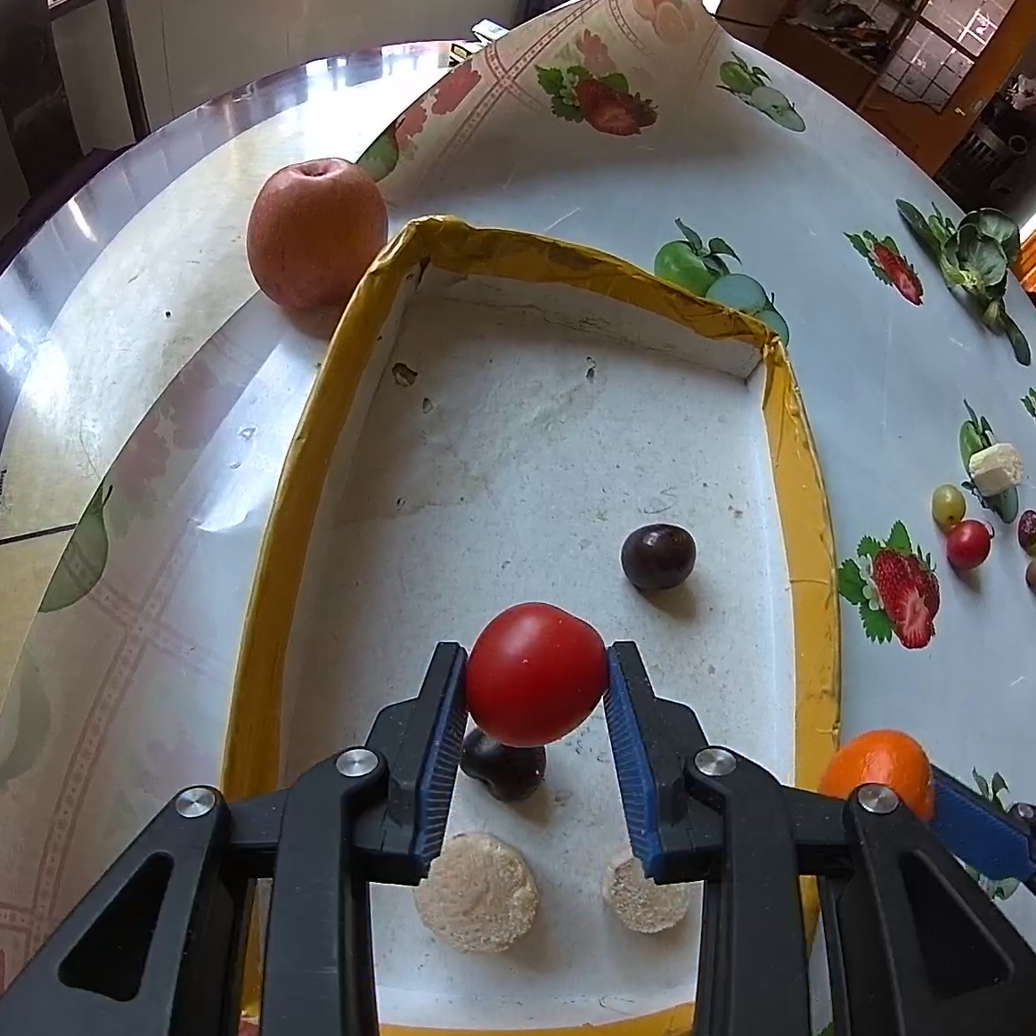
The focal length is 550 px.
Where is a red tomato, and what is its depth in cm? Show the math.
Pixel: (534, 678)
Endpoints: (473, 647), (593, 707)
Span in pixels = √((593 - 473)² + (707 - 647)²) = 134 px
Real span ≈ 2.8 cm
Distance = focal length × real span / span in pixels = 550 × 2.8 / 134 = 11.5 cm
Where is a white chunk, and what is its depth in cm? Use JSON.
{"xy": [474, 899], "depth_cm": 12.6}
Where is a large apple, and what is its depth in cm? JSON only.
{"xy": [316, 232], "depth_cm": 19.5}
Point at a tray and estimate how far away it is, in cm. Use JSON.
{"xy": [514, 400], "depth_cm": 23.0}
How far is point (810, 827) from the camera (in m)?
0.066
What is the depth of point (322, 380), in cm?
15.9
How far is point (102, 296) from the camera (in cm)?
24.7
